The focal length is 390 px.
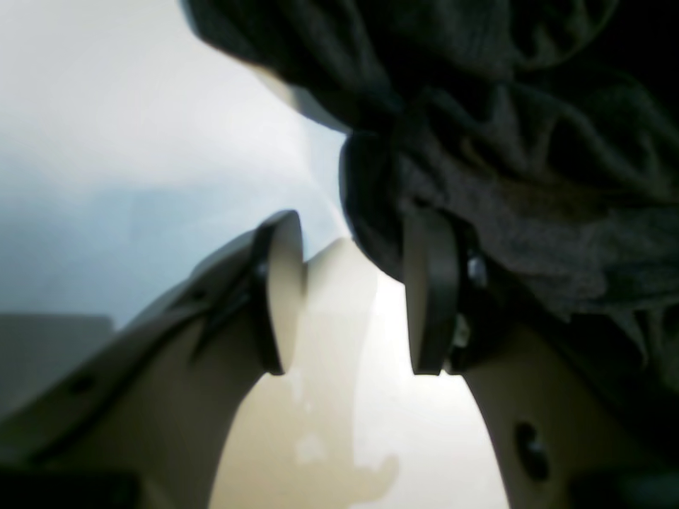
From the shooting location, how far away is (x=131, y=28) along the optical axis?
0.108 m

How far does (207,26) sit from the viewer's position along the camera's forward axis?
0.114 meters

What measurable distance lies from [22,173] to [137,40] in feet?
0.150

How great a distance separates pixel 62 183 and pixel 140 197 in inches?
0.71

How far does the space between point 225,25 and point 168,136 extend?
1.48 inches

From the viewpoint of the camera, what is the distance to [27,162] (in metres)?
0.100

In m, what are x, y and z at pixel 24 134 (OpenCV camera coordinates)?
(-0.078, -0.030, 0.100)

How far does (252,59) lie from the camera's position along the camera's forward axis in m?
0.119

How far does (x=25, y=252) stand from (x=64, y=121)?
35mm

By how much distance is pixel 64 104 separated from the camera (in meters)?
0.102

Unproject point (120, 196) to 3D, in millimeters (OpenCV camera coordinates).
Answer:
(-59, -16, 108)

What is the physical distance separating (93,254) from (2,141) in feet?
0.111

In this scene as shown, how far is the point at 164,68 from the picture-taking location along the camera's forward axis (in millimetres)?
110

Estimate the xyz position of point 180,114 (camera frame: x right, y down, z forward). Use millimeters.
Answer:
(-45, -40, 112)

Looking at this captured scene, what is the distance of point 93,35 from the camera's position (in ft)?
0.339

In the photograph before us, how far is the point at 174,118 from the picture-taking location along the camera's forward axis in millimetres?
112

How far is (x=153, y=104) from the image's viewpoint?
0.109m
